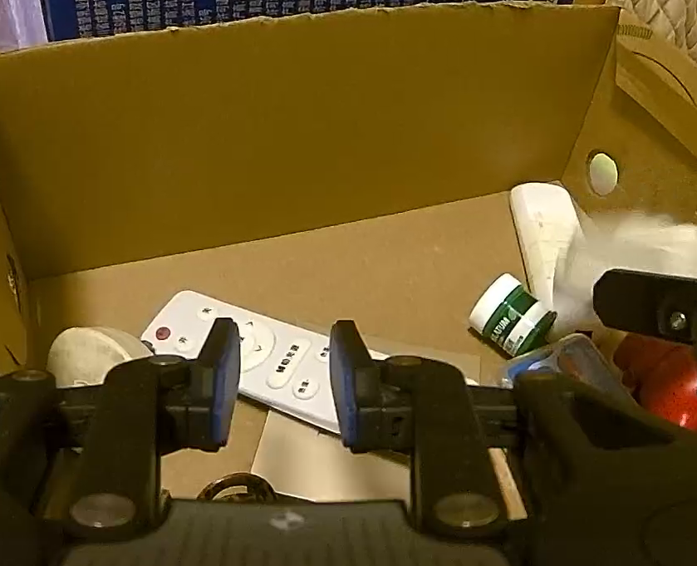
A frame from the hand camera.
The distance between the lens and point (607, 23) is 0.30 metres.
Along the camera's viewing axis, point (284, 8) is 0.26 metres out.
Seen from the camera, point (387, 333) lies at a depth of 0.30 metres.
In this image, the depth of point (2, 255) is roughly 0.22 metres.
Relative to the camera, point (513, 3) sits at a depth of 0.27 metres.
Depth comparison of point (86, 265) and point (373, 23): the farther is point (86, 265).
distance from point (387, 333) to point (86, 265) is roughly 0.15 metres
